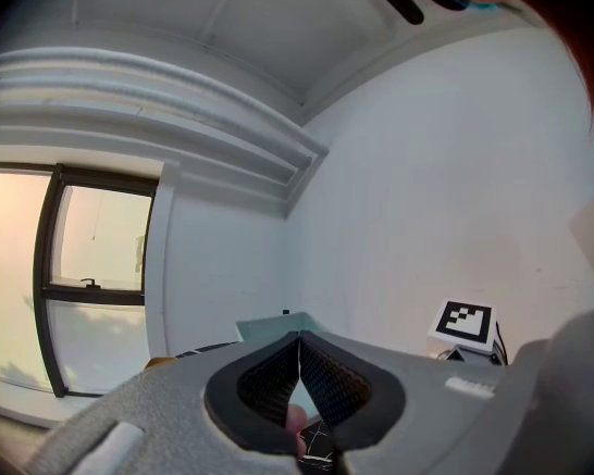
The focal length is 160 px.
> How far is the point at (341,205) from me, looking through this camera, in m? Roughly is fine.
1.06 m
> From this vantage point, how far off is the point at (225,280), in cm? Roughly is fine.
108 cm
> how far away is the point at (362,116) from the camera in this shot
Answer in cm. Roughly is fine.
100 cm
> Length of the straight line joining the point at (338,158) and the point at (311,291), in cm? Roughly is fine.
100 cm
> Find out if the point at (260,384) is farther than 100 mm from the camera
No
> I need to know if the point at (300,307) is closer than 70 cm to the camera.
No
